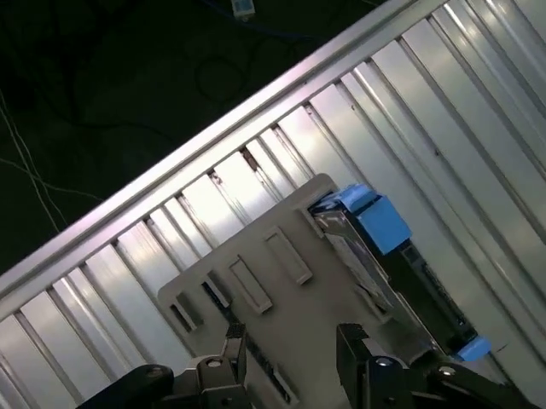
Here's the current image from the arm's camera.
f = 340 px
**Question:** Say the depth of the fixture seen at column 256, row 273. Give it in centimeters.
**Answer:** 32.9cm

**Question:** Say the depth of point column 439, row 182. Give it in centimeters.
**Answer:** 34.5cm

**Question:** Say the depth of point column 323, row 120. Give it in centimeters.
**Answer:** 34.5cm

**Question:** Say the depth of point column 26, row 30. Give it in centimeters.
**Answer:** 114.1cm

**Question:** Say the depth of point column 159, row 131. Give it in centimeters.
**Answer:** 114.3cm

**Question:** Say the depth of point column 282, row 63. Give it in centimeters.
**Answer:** 115.4cm

